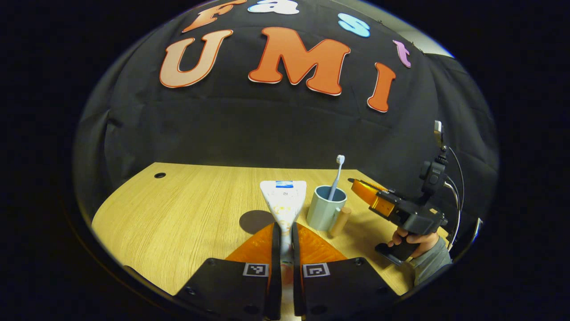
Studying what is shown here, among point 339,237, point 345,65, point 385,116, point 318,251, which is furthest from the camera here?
point 385,116

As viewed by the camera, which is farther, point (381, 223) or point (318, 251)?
point (381, 223)

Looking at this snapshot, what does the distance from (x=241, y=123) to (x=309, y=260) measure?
0.54 metres

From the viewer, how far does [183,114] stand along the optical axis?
41.5 cm

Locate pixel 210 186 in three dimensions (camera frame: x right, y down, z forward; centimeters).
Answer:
(-28.8, 9.6, 49.0)

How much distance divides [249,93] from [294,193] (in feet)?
1.55

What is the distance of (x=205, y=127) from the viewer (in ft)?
1.54

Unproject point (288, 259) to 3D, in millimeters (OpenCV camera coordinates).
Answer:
(2, 76, 79)

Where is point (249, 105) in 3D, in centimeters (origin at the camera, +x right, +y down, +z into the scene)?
(-13.6, -24.8, 48.0)

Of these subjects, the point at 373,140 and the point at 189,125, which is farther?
the point at 373,140

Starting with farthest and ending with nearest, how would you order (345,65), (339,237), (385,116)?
(385,116)
(345,65)
(339,237)

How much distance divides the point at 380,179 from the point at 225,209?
2.954ft

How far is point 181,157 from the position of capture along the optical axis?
1.658ft

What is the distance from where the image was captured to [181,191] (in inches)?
16.69

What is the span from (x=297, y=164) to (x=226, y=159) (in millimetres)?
317

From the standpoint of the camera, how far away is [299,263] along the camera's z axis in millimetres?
67

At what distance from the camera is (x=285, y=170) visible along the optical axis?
2.230ft

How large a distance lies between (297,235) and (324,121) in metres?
0.56

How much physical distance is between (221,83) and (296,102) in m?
0.30

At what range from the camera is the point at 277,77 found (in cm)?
43.4

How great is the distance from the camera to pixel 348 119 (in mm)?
578

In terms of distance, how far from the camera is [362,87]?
0.51 metres
